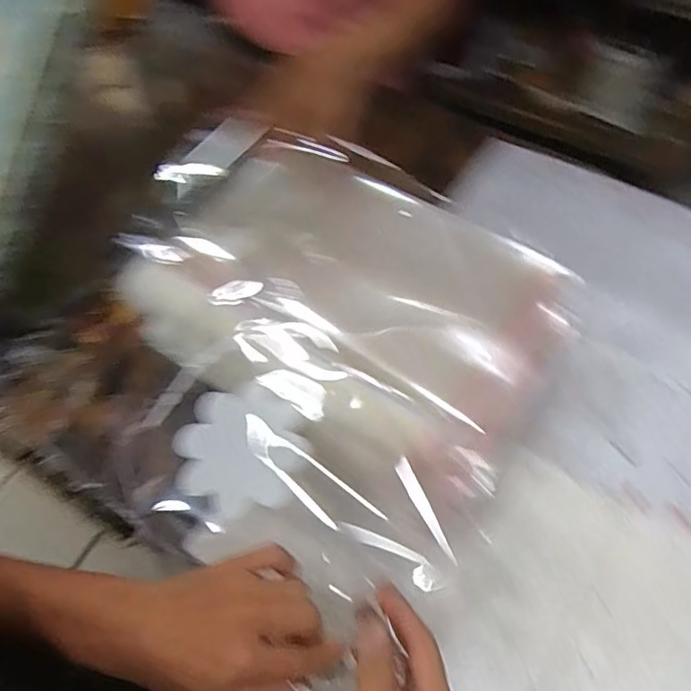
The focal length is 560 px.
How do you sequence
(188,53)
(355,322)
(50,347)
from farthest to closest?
(188,53) → (50,347) → (355,322)

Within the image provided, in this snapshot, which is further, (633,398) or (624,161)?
(624,161)

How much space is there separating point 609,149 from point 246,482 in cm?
158.9

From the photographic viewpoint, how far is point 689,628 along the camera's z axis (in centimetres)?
48.2

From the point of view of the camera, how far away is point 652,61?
144.3 cm

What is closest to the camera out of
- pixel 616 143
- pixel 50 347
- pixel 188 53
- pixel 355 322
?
pixel 355 322

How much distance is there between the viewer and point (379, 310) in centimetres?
58.9

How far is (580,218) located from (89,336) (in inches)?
25.88

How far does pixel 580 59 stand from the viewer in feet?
4.912

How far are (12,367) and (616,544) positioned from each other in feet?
2.228

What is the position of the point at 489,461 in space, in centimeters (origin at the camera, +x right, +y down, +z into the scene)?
(13.3, 10.8, 51.6)

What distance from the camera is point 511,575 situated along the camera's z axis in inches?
19.47

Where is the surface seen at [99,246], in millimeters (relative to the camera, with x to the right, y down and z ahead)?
(-411, -165, 928)

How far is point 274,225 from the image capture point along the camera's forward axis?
68.4cm

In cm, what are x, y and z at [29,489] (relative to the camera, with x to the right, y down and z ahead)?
(-77.5, 35.3, 136.4)

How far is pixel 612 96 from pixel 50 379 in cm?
157.8

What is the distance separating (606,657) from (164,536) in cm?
41.8

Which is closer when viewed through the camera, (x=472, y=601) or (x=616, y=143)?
(x=472, y=601)

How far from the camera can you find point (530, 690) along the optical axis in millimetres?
462

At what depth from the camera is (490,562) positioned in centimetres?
49.6

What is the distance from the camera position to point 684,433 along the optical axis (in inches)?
22.95

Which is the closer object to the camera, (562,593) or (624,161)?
(562,593)

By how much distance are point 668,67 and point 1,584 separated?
1.746m
